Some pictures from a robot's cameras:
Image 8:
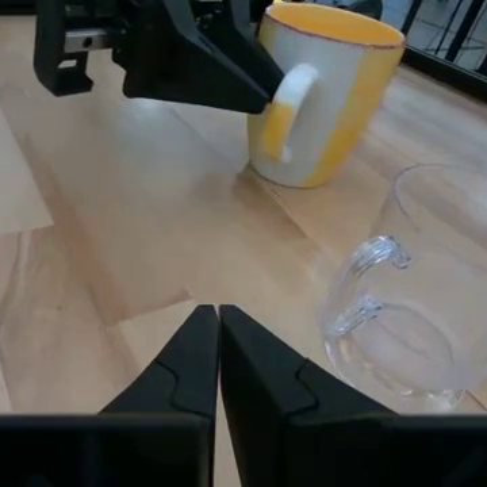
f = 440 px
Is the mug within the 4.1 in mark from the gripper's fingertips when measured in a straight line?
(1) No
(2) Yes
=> (1) No
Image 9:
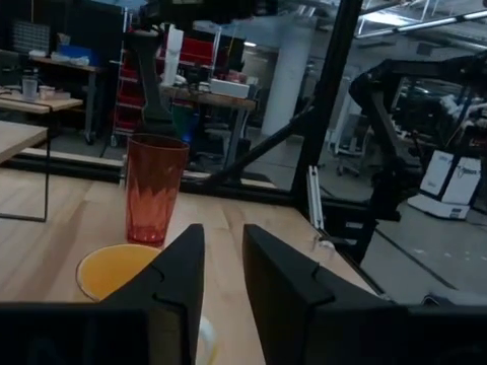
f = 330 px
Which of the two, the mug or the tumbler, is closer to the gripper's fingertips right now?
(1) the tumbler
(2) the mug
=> (2) the mug
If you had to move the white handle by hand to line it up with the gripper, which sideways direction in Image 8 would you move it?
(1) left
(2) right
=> (1) left
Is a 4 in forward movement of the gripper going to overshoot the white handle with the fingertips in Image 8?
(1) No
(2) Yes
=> (1) No
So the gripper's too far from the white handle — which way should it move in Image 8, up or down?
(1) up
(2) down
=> (1) up
